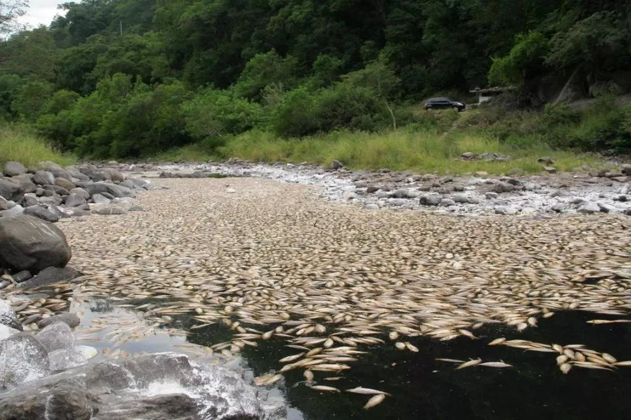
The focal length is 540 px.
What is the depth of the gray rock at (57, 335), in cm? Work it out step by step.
Opposite edges: (38, 340), (71, 328)
Actual size ≈ 26.3 cm
Apparent size = √((71 − 38)² + (340 − 328)²) = 35 px
Distance = focal length × actual size ÷ apparent size = 540 × 26.3 ÷ 35 = 405.8 cm
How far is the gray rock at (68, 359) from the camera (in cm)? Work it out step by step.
Opposite edges: (49, 368), (85, 358)
Actual size ≈ 26.3 cm
Apparent size = √((85 − 49)² + (368 − 358)²) = 37 px
Distance = focal length × actual size ÷ apparent size = 540 × 26.3 ÷ 37 = 383.8 cm
